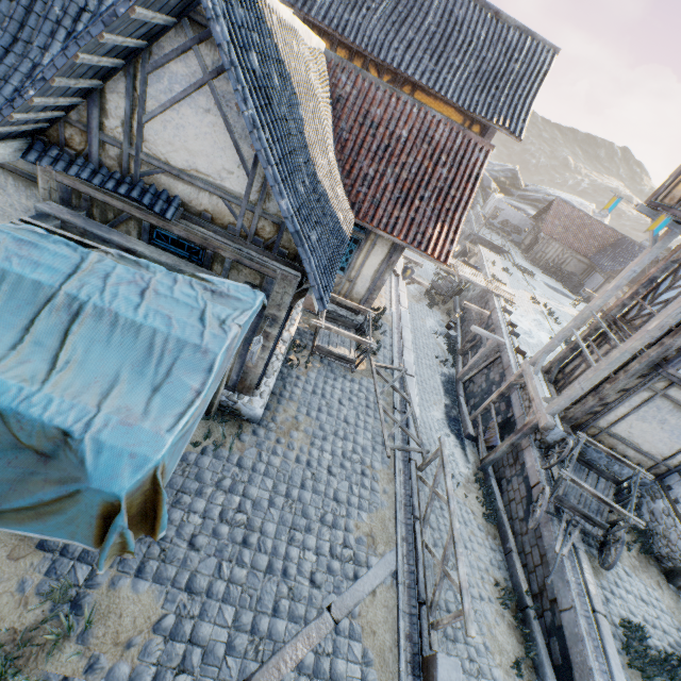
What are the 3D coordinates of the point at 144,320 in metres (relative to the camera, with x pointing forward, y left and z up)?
(3.88, 2.24, 0.22)

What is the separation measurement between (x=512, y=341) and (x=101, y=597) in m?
17.0

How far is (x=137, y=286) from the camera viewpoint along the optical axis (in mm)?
4242

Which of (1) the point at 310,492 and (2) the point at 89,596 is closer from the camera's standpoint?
(2) the point at 89,596

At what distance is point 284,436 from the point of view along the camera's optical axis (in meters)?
7.29

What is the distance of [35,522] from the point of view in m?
3.10

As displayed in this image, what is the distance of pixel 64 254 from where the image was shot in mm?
4121

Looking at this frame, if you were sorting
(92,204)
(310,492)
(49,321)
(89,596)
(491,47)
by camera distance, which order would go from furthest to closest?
(491,47) → (310,492) → (92,204) → (89,596) → (49,321)

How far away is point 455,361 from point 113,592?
58.4 ft

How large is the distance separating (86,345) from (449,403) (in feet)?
49.8

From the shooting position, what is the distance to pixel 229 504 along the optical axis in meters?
5.82

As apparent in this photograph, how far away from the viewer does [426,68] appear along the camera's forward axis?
38.8ft

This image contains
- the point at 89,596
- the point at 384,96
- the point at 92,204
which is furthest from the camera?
the point at 384,96

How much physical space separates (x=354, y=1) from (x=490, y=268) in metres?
19.1

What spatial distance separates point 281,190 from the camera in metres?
4.27

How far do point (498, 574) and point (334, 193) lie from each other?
10531mm

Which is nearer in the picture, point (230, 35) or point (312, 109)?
point (230, 35)

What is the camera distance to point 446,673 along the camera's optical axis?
485 cm

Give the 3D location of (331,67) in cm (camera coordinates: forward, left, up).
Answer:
(938, 25, 751)

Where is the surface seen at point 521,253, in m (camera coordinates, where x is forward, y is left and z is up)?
(37.00, -19.71, 9.42)

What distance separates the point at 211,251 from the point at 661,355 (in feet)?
36.6

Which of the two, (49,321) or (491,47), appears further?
(491,47)

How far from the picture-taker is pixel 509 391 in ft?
45.0
